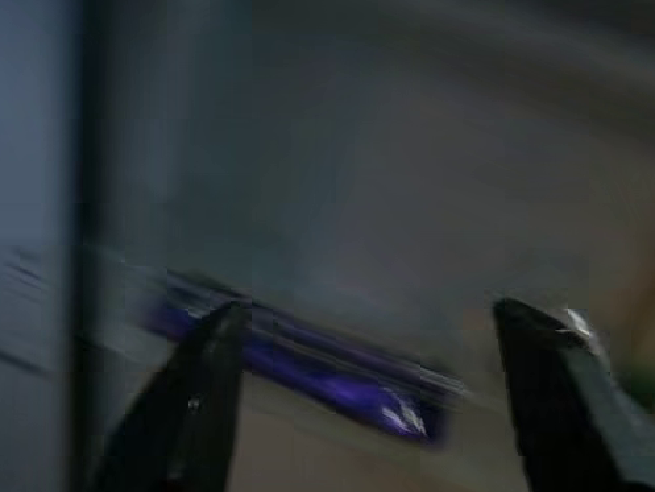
The actual distance between the surface at <591, 447> and the blue label seen at <311, 366> is close to eighteen centimetres.
The range from the camera to the blue label seen at <311, 366> is twenty-four centimetres.
The surface at <28, 296> is more remote from the camera than the surface at <608, 445> by thirty centimetres.
The depth of the surface at <591, 447> is seven centimetres.
Of the surface at <67, 389> and the surface at <220, 335>, the camera is closer to the surface at <220, 335>.
Relative to the camera, the surface at <382, 384> sits at a depth of twenty-four centimetres.
